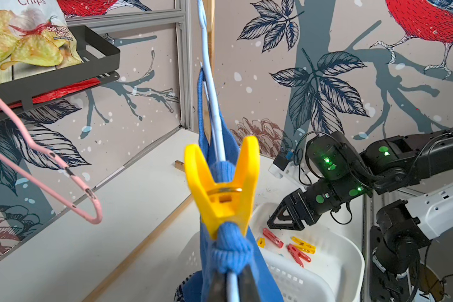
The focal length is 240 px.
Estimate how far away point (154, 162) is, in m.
0.831
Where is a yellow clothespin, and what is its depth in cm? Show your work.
Location: (224, 201)
Opposite edges: (191, 193), (256, 184)
Size in the image = sqrt((256 - 191)^2 + (193 - 184)^2) = 66 px
Actual size ≈ 2.3 cm
Distance from the camera = focal length * actual size / size in the image = 240 * 2.3 / 66 = 8.4 cm
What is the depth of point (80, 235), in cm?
58.2
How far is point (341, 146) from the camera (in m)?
0.414
